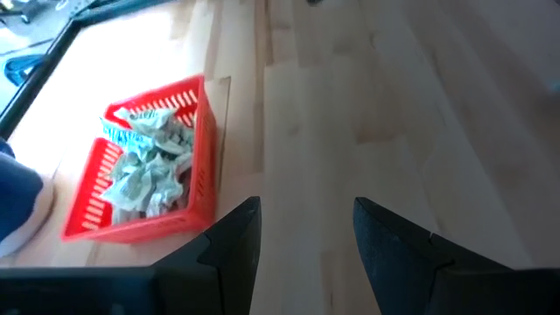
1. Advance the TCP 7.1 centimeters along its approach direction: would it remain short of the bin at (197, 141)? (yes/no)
yes
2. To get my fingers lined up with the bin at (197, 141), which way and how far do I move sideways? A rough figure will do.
left: 8 centimeters
